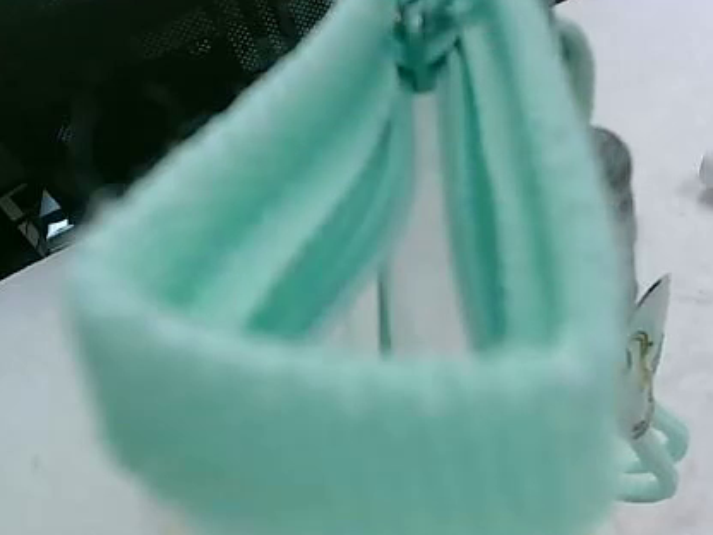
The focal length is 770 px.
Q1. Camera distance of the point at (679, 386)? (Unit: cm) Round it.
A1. Approximately 27 cm.

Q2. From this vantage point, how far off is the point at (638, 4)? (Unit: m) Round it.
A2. The point at (638, 4) sits about 0.48 m away.

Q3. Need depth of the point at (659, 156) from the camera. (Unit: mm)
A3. I'd estimate 372 mm.

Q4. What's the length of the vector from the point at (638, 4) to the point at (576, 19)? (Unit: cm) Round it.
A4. Around 4 cm.

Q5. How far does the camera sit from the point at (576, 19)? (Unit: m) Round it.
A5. Depth: 0.49 m.

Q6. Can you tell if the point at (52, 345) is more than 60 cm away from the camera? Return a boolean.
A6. false

